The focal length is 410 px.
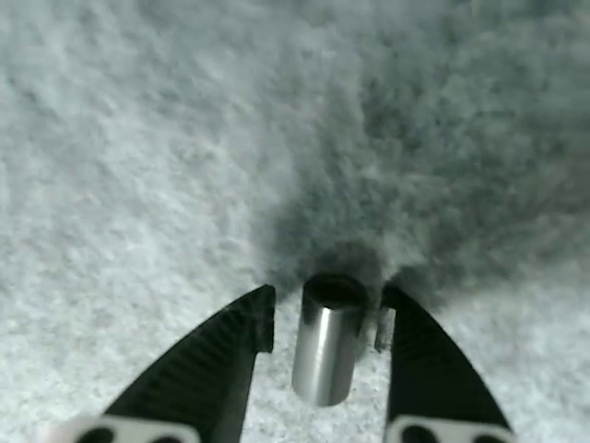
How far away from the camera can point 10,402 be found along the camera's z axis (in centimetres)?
15.8

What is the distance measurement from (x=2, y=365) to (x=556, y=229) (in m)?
0.187

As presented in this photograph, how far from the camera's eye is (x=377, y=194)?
4.29 inches

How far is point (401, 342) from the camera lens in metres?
0.101

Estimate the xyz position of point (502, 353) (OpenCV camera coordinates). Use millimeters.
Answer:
(59, 39, 124)

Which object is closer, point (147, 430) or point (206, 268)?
point (147, 430)

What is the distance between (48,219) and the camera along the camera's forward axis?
0.123m

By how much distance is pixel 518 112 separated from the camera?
9.8 centimetres

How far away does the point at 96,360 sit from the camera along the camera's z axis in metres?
0.144

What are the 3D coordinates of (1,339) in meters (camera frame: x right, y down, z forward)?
(-0.106, 0.041, 0.145)

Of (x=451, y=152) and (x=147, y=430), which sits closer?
(x=147, y=430)

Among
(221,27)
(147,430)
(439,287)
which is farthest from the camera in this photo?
(439,287)

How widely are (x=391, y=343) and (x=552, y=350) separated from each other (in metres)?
0.053

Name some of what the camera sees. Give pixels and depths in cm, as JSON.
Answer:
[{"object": "silver sleeve", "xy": [330, 346], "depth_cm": 11.2}]

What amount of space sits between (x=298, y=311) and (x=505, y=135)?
7.4 cm

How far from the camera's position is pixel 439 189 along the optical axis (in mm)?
107

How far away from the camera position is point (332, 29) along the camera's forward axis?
0.095 m

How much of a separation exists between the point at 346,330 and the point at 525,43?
8.1cm
